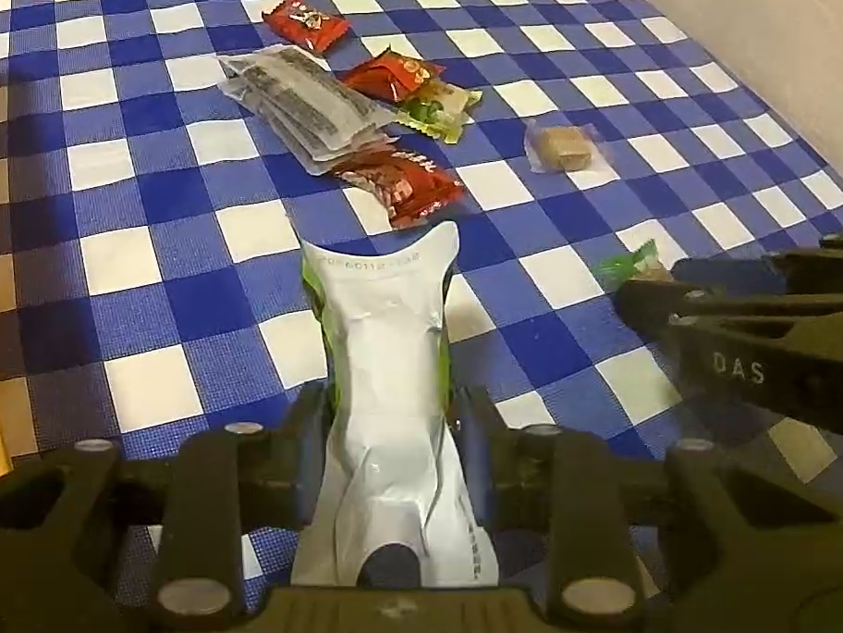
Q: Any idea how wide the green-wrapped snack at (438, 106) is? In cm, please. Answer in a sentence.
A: A gripper closing on the green-wrapped snack at (438, 106) needs an opening of about 3.0 centimeters.
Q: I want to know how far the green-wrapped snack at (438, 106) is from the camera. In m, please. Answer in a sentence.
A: The distance from the camera to the green-wrapped snack at (438, 106) is 0.325 meters.
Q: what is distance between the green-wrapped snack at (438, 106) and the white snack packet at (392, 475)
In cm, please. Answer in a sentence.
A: Between the green-wrapped snack at (438, 106) and the white snack packet at (392, 475), the distance is 21.9 centimeters.
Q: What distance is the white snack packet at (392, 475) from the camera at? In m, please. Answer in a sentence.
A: In this image, the depth of the white snack packet at (392, 475) is roughly 0.137 meters.
